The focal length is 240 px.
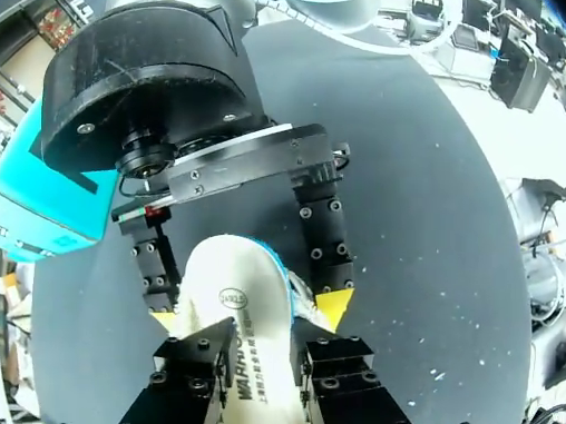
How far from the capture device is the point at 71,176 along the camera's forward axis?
17.2cm

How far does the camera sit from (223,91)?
0.179 ft

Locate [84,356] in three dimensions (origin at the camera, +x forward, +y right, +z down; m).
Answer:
(0.152, -0.221, 0.155)

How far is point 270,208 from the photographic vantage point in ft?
0.58

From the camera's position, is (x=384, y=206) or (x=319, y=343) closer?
(x=319, y=343)

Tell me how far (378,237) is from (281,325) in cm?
8.8

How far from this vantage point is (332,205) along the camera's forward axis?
103 millimetres

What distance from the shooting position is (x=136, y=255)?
116mm

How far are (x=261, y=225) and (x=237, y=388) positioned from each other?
0.11 meters

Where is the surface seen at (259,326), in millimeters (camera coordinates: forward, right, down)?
(107, -11, 57)

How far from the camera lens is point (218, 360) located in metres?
0.07

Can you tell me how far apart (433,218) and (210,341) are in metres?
0.16

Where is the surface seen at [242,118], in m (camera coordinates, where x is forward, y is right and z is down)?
(0.078, -0.014, -0.034)

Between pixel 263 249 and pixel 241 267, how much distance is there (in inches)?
0.60

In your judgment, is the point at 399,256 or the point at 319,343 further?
the point at 399,256

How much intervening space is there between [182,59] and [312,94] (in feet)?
0.69

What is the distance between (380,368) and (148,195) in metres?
0.18

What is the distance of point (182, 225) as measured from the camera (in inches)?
7.42

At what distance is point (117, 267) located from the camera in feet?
0.62

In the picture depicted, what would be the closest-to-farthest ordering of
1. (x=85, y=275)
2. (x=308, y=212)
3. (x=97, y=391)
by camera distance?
(x=308, y=212) < (x=97, y=391) < (x=85, y=275)

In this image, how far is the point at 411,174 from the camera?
16.5 cm

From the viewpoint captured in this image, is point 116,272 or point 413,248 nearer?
point 413,248

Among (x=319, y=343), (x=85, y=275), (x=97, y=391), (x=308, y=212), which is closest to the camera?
(x=319, y=343)
